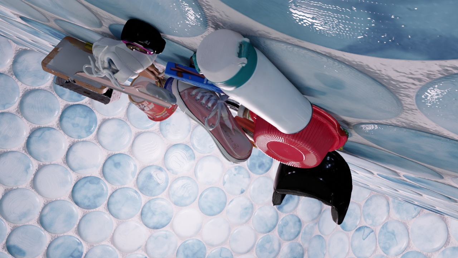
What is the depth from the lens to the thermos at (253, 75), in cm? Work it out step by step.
Edges: (205, 36), (300, 131)
Physical size across the view ≈ 17.7 cm
Size in the image = √((300 − 205)² + (131 − 36)²) = 134 px
Focal length ≈ 330 px
Distance = focal length × physical size / size in the image = 330 × 17.7 / 134 = 43.6 cm
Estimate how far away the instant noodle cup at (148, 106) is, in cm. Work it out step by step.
Edges: (132, 81), (168, 117)
Physical size across the view ≈ 16.0 cm
Size in the image = √((168 − 132)² + (117 − 81)²) = 51 px
Distance = focal length × physical size / size in the image = 330 × 16.0 / 51 = 103.5 cm
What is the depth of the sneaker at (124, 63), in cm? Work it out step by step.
Edges: (93, 43), (148, 67)
Physical size across the view ≈ 11.8 cm
Size in the image = √((148 − 93)² + (67 − 43)²) = 60 px
Distance = focal length × physical size / size in the image = 330 × 11.8 / 60 = 64.9 cm
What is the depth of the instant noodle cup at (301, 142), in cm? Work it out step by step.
Edges: (254, 142), (346, 133)
Physical size across the view ≈ 17.7 cm
Size in the image = √((346 − 254)² + (142 − 133)²) = 92 px
Distance = focal length × physical size / size in the image = 330 × 17.7 / 92 = 63.5 cm
